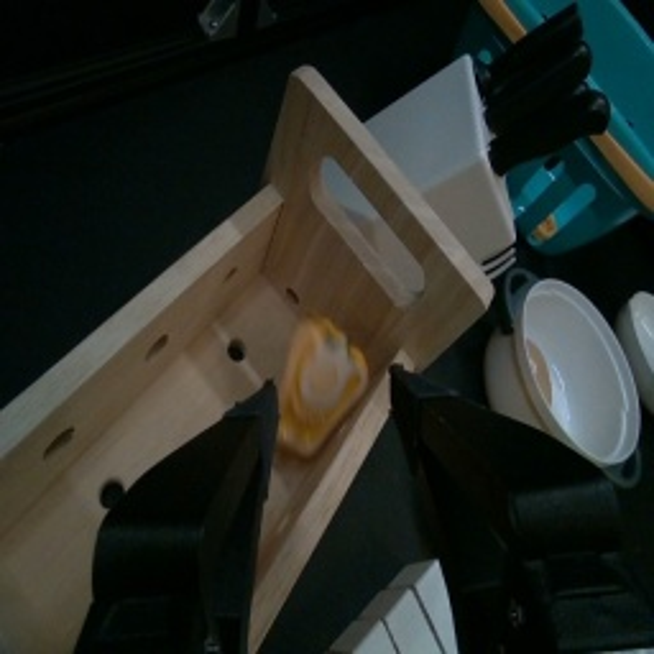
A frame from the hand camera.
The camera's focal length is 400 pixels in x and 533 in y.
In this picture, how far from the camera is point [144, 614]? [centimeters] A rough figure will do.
The camera is 7 centimeters from point [144, 614].
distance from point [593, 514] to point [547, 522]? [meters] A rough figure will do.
~0.01 meters
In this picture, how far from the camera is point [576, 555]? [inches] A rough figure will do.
Maybe 3 inches.
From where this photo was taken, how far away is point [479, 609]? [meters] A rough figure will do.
Close to 0.10 meters.
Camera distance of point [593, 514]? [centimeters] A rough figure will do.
Its depth is about 7 centimeters.
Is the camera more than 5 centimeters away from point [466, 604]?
Yes
